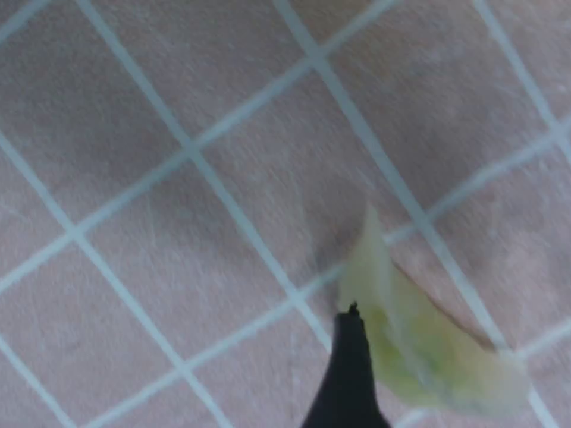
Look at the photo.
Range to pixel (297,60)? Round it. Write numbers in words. fourteen centimetres
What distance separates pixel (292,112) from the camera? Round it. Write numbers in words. fourteen centimetres
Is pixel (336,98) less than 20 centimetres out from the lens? yes
